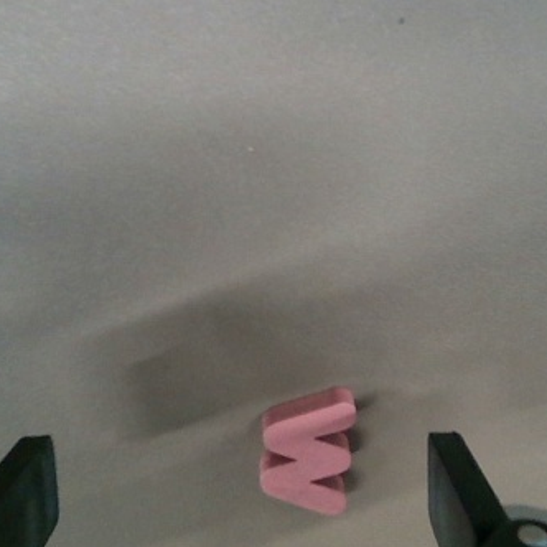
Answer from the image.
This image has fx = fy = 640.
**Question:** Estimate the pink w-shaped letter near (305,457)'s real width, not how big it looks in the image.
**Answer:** ~0.022 m

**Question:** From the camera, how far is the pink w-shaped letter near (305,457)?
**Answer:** ~0.169 m

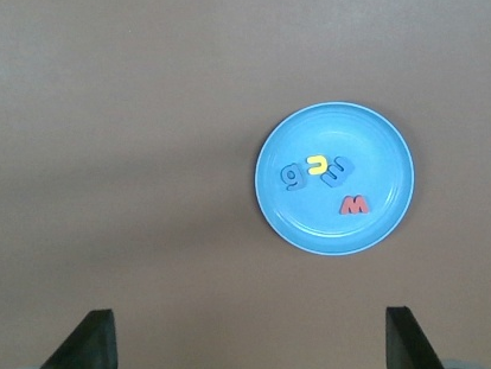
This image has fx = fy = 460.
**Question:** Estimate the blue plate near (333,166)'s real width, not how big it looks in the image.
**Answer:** ~0.197 m

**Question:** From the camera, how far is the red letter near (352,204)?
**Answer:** ~0.594 m

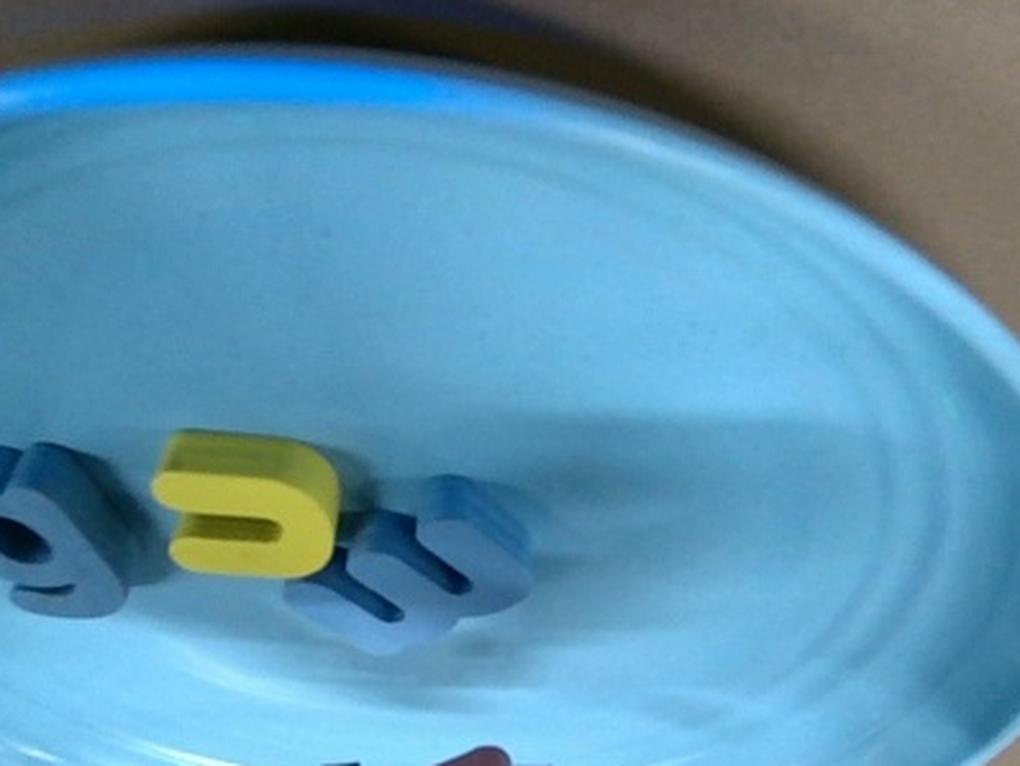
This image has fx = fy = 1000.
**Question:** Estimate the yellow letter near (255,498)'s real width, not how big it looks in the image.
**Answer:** ~0.025 m

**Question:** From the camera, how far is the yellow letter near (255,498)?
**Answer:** ~0.134 m

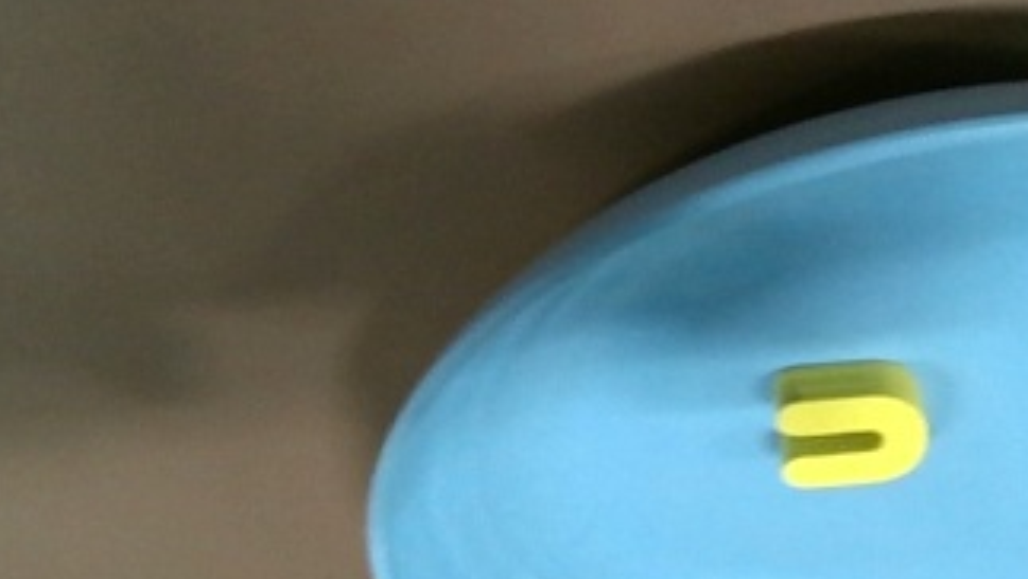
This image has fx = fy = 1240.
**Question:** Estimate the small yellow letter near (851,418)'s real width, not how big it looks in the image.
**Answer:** ~0.023 m

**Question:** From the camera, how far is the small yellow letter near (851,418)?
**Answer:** ~0.196 m

